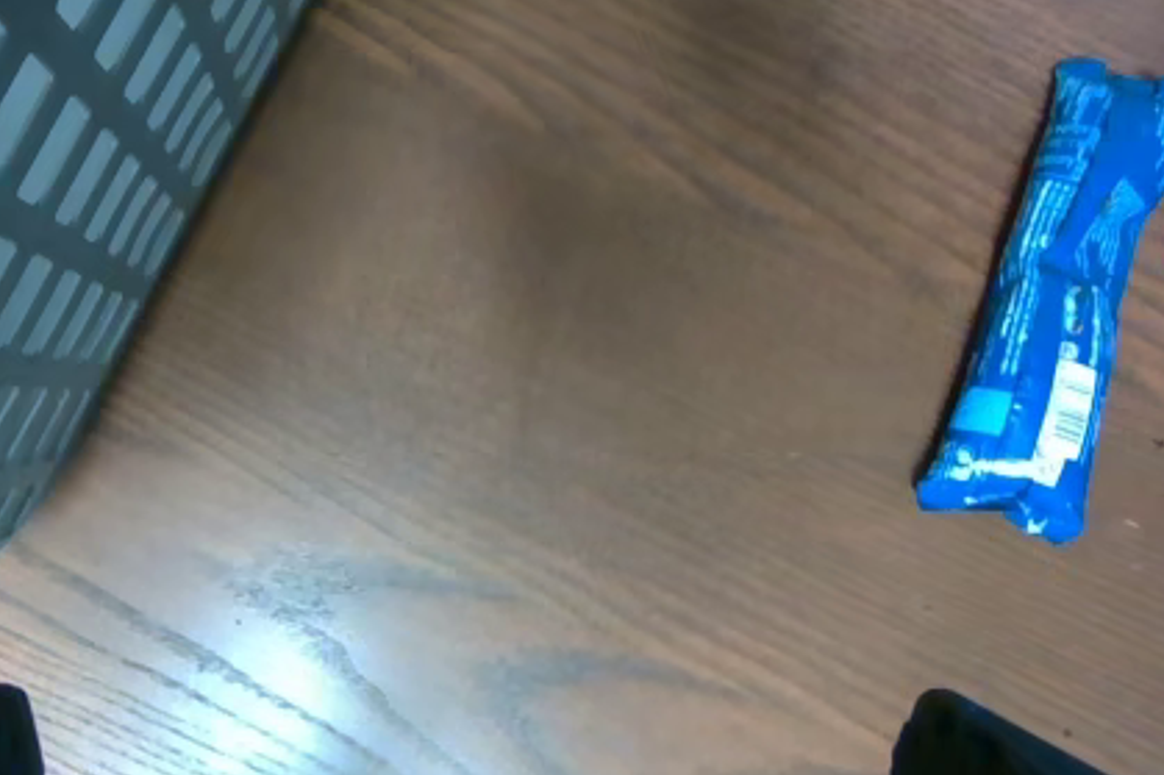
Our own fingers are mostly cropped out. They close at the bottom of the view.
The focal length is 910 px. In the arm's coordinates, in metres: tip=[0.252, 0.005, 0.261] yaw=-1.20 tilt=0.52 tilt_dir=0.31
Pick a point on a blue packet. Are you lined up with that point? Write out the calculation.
Blue packet: pixel (1126, 131)
Where the gripper would land: (435, 549)
Offset right in the image ≈ 0.275 m
Offset up in the image ≈ 0.169 m
Image right, in the arm's axes = (cos(yaw), sin(yaw)) = (cos(-1.20), sin(-1.20)) = (0.362, -0.932)
Image up, in the arm's axes = (-sin(yaw), cos(yaw)) = (0.932, 0.362)
Move = offset right × image right + offset up × image up = 0.275 × (0.362, -0.932) + 0.169 × (0.932, 0.362) = (0.257, -0.195) m
New position = tip + move = (0.252, 0.005) + (0.257, -0.195) = (0.509, -0.190) m
Distance to move = √(0.257² + (-0.195)²) = 0.323 m
Lined up (within 0.02 m)? 0.323 ≥ 0.02, so no
